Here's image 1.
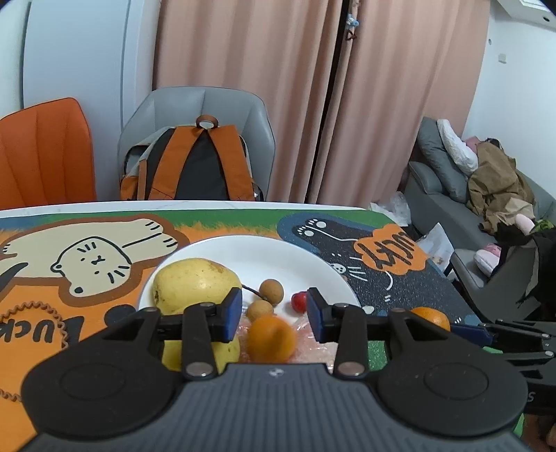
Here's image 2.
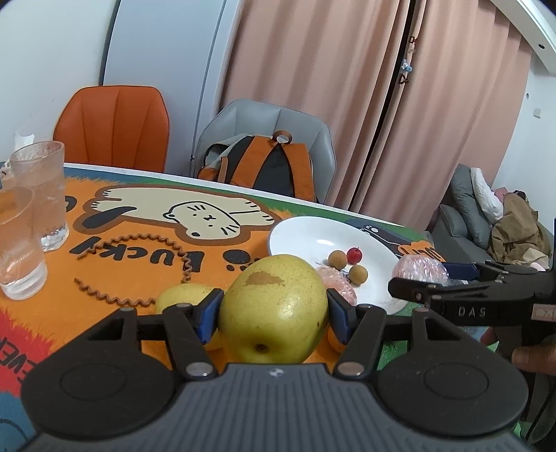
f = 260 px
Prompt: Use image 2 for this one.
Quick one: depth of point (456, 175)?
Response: It's about 1.771 m away.

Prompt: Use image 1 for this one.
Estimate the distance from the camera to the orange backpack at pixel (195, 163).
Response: It's about 0.623 m away.

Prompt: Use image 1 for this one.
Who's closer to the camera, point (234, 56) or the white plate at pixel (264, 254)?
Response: That's the white plate at pixel (264, 254).

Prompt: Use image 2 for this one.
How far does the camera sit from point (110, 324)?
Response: Looks like 0.077 m.

